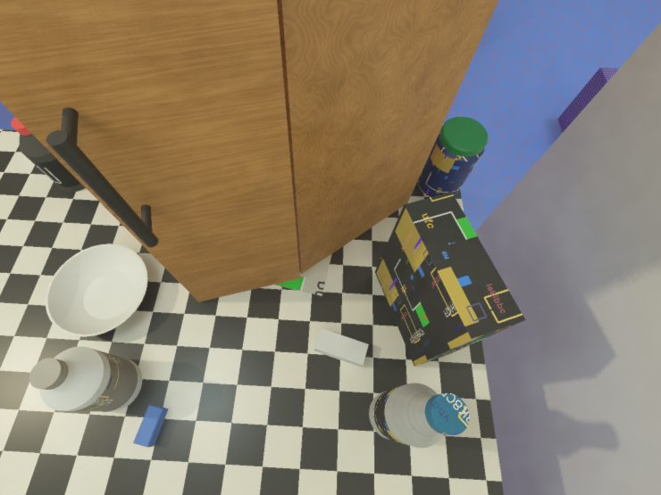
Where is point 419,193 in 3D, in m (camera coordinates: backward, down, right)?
(-0.650, -0.100, 0.163)

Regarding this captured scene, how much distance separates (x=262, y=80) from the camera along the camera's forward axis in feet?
0.740

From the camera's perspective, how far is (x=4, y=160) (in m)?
0.640

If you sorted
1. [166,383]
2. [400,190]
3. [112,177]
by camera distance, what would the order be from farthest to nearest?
[400,190], [166,383], [112,177]

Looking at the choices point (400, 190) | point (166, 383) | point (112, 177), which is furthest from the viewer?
point (400, 190)

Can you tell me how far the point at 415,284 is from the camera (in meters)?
0.426

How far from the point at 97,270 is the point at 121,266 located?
0.121ft

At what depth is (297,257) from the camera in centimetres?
48.6

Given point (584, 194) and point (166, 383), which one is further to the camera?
point (584, 194)

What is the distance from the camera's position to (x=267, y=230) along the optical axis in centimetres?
39.9

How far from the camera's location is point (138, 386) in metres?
0.481

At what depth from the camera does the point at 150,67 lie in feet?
0.649

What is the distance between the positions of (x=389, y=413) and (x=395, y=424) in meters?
0.012

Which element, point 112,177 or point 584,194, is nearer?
point 112,177

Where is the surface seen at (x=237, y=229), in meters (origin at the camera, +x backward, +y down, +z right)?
(-0.380, -0.019, -0.101)

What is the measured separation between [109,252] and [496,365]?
0.828 metres

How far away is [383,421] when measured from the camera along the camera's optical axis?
39.3cm

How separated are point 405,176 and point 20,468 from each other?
0.640 metres

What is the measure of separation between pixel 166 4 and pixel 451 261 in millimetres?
313

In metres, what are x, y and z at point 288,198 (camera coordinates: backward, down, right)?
(-0.353, -0.049, -0.042)

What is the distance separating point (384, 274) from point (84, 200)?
536 millimetres

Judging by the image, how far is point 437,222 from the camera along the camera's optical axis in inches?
15.18
